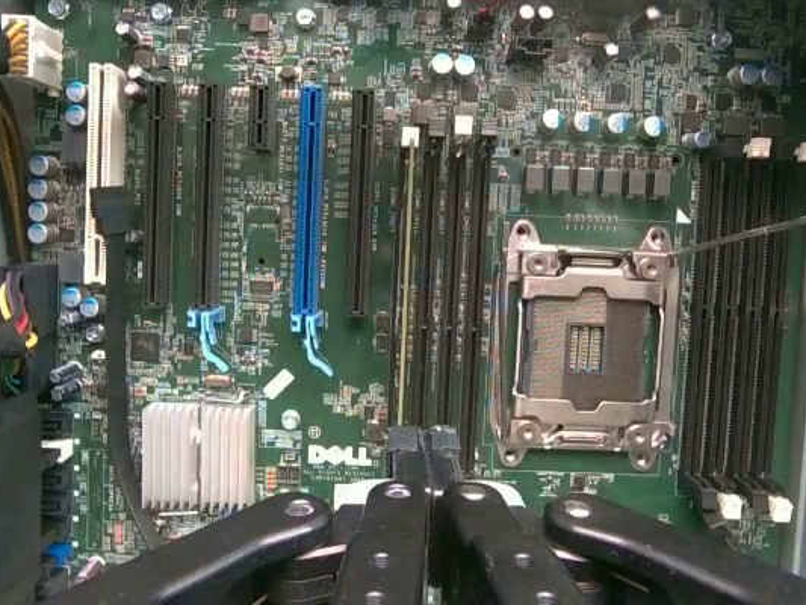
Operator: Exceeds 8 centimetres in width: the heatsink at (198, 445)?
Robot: no
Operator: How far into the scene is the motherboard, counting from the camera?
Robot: 24.6 centimetres
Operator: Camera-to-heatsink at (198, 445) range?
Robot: 24.3 centimetres
